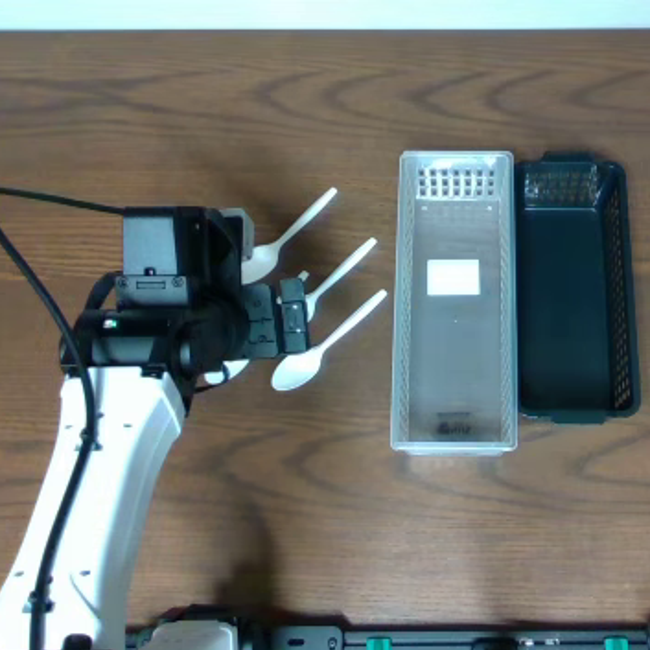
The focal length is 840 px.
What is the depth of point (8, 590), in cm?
42.7
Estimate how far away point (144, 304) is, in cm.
59.4
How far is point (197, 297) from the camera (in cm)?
67.1
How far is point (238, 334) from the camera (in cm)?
69.2
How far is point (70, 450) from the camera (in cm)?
48.3
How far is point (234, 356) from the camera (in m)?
0.721
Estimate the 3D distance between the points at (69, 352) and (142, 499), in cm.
10.8
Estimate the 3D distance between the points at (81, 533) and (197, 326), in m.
0.168
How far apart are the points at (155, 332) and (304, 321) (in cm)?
20.0
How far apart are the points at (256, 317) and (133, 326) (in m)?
0.175
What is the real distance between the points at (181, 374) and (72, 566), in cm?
15.1
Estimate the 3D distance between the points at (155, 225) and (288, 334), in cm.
17.7
